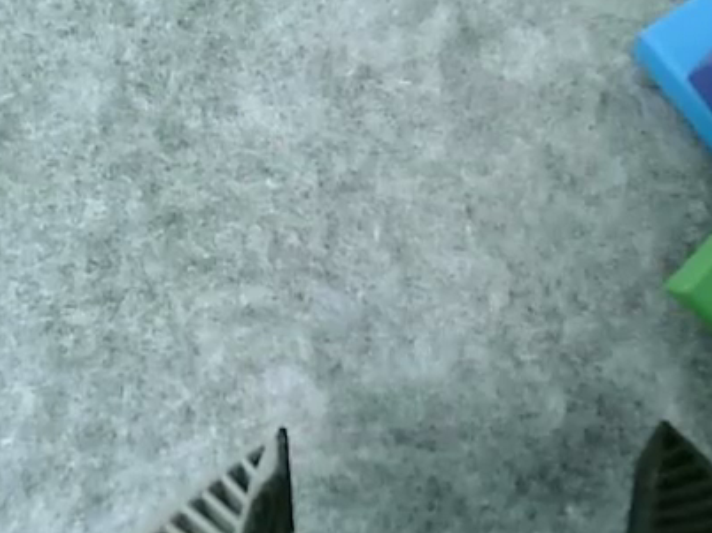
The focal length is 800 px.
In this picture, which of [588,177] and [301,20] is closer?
[588,177]

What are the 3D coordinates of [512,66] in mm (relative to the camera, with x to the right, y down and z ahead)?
(32, -40, 165)

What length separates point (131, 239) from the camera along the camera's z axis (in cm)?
16.7

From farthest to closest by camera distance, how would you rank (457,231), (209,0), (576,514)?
(209,0) > (457,231) > (576,514)

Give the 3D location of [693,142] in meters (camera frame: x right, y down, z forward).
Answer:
(0.064, -0.023, 0.153)

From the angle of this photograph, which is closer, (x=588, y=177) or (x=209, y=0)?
(x=588, y=177)

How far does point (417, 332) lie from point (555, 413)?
0.029 m

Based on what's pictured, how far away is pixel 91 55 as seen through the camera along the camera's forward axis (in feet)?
0.600

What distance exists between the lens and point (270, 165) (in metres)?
0.167

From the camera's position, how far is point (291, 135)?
0.168 metres

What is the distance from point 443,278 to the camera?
0.153 metres

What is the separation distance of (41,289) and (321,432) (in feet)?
0.219

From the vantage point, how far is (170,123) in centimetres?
17.4

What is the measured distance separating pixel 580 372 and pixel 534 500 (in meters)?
0.024

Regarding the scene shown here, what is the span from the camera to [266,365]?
6.05 inches

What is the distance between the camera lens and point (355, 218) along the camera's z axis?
160mm

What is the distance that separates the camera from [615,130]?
0.514ft

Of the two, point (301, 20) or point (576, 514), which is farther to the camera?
point (301, 20)

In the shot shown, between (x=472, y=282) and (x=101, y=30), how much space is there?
10.1 centimetres

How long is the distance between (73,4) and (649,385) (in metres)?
0.149

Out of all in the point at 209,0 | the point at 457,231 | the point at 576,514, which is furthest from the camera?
the point at 209,0

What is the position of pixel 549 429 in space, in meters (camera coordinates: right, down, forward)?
(0.035, 0.029, 0.141)
